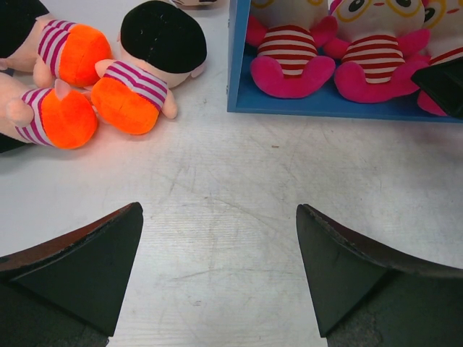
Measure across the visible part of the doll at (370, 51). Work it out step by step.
Physical size: about 12.3 cm
Opposite edges: (325, 51), (419, 51)
Size in pixels = 419 - 325 = 94 px
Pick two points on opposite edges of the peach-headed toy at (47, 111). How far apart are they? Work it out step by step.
Physical size: about 6.6 cm
Opposite edges: (43, 144), (50, 88)
Size in pixels = sqrt((50 - 43)^2 + (144 - 88)^2) = 56 px
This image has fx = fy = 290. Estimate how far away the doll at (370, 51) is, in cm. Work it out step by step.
Depth = focal length * physical size / size in pixels = 290 * 12.3 / 94 = 37.9 cm
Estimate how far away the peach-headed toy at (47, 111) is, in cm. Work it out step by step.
Depth = focal length * physical size / size in pixels = 290 * 6.6 / 56 = 34.2 cm
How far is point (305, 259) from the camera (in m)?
0.133
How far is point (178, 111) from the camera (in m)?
0.416
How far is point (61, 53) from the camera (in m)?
0.364
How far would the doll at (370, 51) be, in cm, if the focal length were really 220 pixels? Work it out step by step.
Depth = focal length * physical size / size in pixels = 220 * 12.3 / 94 = 28.8 cm
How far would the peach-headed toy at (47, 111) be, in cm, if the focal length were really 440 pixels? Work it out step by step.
Depth = focal length * physical size / size in pixels = 440 * 6.6 / 56 = 51.9 cm
